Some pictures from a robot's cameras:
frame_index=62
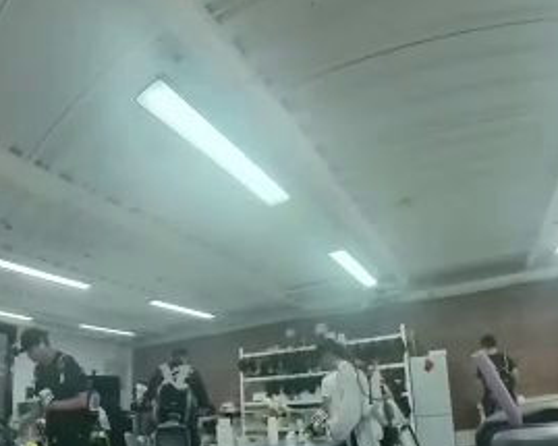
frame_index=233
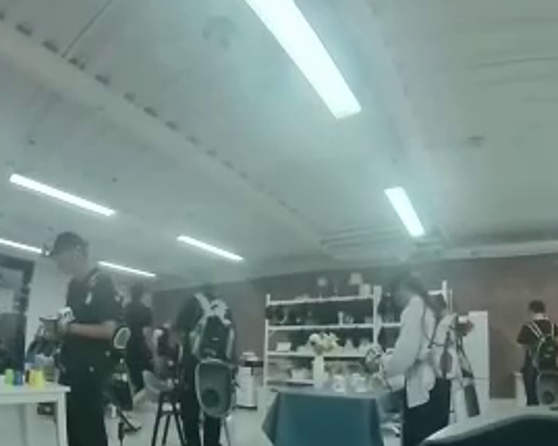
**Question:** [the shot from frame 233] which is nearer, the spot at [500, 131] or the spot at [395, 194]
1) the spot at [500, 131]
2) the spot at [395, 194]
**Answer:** 1) the spot at [500, 131]

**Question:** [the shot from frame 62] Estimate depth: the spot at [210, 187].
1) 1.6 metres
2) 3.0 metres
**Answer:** 2) 3.0 metres

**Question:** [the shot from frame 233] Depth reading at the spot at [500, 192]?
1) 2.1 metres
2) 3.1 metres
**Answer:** 2) 3.1 metres

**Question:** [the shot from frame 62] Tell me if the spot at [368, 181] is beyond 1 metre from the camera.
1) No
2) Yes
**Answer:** 2) Yes

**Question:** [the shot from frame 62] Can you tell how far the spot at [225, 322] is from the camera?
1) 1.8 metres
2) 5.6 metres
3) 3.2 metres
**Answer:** 2) 5.6 metres

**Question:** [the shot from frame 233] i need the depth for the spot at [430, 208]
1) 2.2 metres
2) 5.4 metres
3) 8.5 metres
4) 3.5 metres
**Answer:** 4) 3.5 metres

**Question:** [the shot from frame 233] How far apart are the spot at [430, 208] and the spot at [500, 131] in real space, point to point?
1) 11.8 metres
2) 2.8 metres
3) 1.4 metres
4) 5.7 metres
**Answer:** 3) 1.4 metres

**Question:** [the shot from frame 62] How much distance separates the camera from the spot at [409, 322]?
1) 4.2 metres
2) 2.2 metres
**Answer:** 1) 4.2 metres

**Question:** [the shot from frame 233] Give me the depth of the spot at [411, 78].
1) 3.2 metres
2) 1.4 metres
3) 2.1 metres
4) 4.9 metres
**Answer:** 3) 2.1 metres

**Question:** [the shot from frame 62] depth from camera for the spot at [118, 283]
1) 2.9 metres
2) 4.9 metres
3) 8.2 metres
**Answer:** 2) 4.9 metres

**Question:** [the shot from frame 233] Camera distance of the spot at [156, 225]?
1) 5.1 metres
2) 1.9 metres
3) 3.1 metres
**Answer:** 1) 5.1 metres

